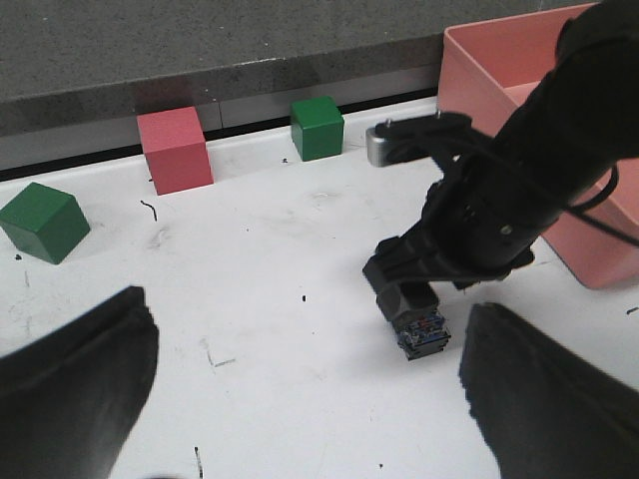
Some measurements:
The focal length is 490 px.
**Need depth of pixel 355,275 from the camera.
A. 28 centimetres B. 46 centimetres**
B

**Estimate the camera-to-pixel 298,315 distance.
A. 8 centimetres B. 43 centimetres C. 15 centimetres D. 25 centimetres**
B

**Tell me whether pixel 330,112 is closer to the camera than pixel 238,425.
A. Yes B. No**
B

